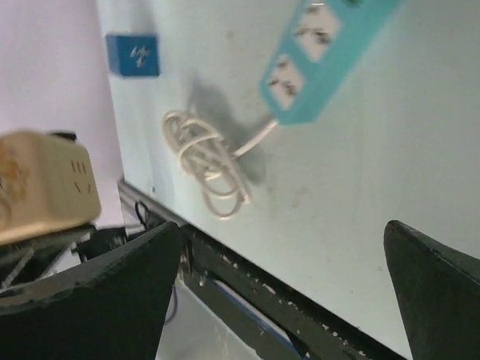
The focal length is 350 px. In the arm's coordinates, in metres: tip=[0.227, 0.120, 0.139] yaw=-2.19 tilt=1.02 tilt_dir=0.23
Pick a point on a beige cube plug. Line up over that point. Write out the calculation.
Beige cube plug: pixel (19, 191)
Where the gripper would land: (435, 174)
Offset right in the image ≈ -0.118 m
Offset up in the image ≈ 0.004 m
Image right, in the arm's axes = (cos(yaw), sin(yaw)) = (cos(-2.19), sin(-2.19)) = (-0.580, -0.814)
Image up, in the arm's axes = (-sin(yaw), cos(yaw)) = (0.814, -0.580)
Move = offset right × image right + offset up × image up = -0.118 × (-0.580, -0.814) + 0.004 × (0.814, -0.580) = (0.072, 0.094) m
Target = tip + move = (0.227, 0.120) + (0.072, 0.094) = (0.299, 0.214) m
Distance to move = √(0.072² + 0.094²) = 0.118 m
Lined up before the move (within 0.02 m)? 0.118 ≥ 0.02, so no
